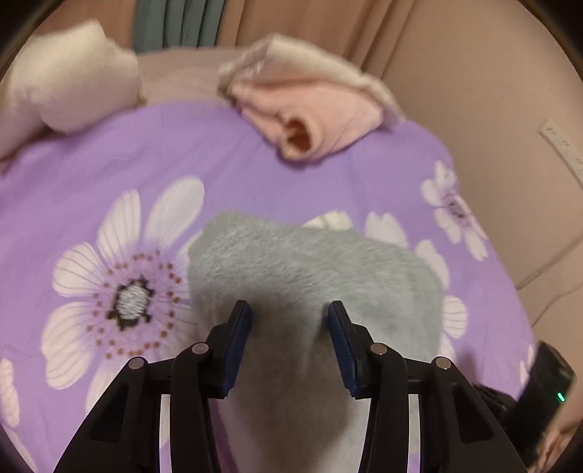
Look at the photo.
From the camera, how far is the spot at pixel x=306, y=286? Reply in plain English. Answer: Seen from the camera, the spot at pixel x=306, y=286 lies at a depth of 5.2 in.
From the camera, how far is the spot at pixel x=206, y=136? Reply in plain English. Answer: Seen from the camera, the spot at pixel x=206, y=136 lies at a depth of 9.4 in.
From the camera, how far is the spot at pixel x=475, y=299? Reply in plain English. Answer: Seen from the camera, the spot at pixel x=475, y=299 lies at a depth of 10.1 in.
